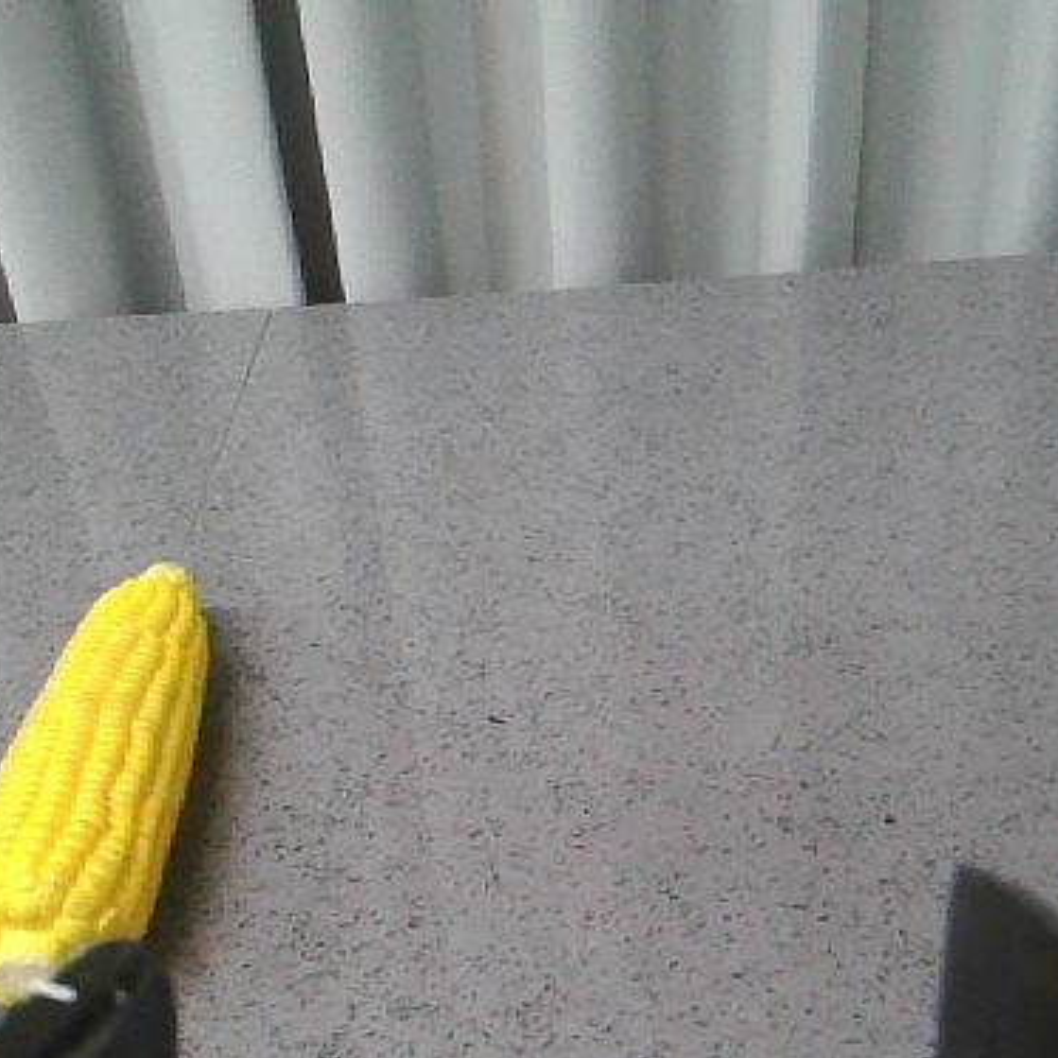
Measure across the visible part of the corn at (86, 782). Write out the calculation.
Actual size ≈ 4.7 cm
Opposite edges: (13, 746), (173, 826)
Size in pixels = √((173 - 13)² + (826 - 746)²) = 179 px
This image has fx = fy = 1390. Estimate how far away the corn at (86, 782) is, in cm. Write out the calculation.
Distance from the camera = focal length · actual size / size in pixels = 1390 · 4.7 / 179 = 36.5 cm
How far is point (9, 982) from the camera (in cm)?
33.6
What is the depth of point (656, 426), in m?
0.603
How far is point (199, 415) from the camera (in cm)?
63.8
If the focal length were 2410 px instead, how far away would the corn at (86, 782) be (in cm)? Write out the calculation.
Distance from the camera = focal length · actual size / size in pixels = 2410 · 4.7 / 179 = 63.3 cm
